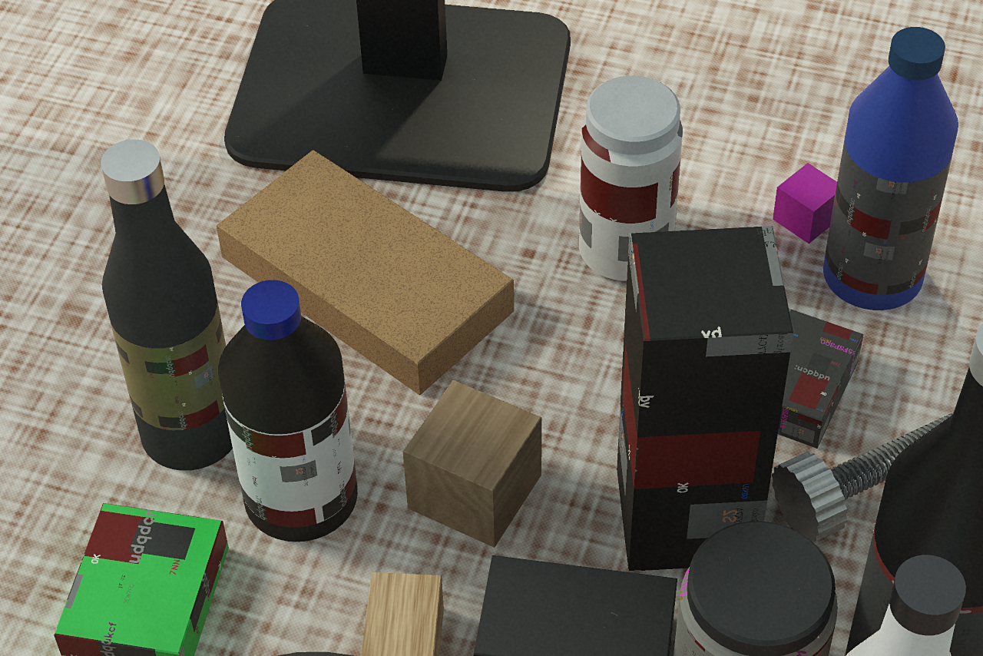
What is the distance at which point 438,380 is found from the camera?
1222mm

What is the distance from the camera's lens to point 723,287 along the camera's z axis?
0.992 m

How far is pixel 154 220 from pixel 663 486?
0.994 ft

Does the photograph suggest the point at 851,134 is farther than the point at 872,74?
No

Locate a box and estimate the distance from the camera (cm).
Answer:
(368,270), 123.7 cm

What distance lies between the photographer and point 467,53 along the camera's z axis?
4.567 feet

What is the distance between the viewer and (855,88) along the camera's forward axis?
1.377m

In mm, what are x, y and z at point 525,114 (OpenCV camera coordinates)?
(23, -144, 1352)

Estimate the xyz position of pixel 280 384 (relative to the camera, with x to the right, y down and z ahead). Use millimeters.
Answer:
(-110, 30, 1050)

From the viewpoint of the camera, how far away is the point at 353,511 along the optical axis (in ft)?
3.812

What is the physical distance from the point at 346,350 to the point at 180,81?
0.897ft

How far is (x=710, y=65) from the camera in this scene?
1.394m

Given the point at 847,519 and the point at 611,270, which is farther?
the point at 611,270

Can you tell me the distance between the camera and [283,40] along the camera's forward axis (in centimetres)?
140.4

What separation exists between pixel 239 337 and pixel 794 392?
0.334 m

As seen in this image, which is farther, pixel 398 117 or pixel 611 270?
pixel 398 117

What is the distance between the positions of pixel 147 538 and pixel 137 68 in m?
0.416

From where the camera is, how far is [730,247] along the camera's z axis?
1009 mm
